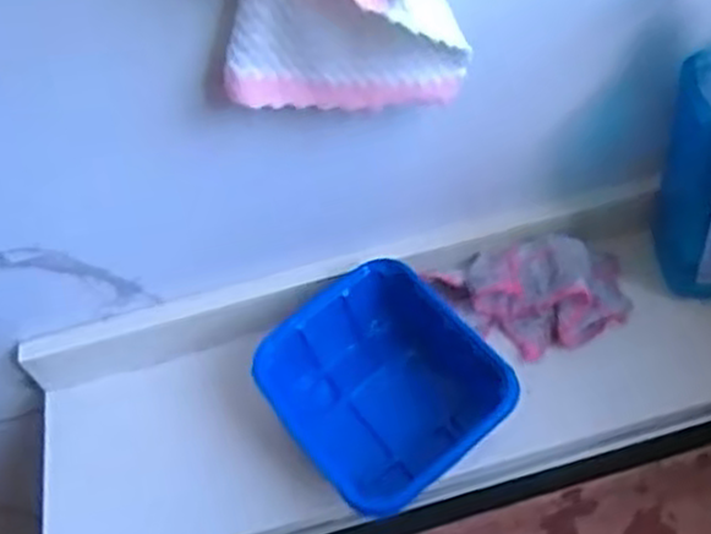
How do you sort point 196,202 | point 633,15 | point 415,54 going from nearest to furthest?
point 415,54 → point 633,15 → point 196,202

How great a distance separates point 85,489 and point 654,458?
0.416m

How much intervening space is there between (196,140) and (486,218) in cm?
21.8

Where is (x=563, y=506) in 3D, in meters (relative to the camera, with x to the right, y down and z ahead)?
(0.132, 0.151, 0.553)

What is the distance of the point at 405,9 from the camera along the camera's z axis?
0.403 m

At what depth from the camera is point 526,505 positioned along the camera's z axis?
1.832 feet

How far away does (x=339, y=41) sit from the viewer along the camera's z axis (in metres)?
0.444

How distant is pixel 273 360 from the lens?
1.875 ft

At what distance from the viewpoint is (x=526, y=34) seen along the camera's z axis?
505 millimetres

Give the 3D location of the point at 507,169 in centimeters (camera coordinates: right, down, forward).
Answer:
(10.4, -6.7, 59.1)

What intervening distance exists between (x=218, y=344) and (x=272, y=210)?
0.123 m

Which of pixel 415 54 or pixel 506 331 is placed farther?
pixel 506 331

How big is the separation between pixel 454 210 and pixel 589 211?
0.315 ft

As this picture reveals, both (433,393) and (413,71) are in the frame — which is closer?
(413,71)

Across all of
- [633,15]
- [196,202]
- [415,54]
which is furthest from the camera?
[196,202]

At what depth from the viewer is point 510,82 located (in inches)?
20.97

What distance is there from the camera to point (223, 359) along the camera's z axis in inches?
25.27

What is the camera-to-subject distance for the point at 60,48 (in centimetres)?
45.7

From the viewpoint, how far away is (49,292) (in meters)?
0.587

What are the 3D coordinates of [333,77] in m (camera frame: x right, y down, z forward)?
(-0.011, -0.100, 0.464)

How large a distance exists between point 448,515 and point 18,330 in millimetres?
308

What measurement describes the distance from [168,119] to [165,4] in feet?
0.261
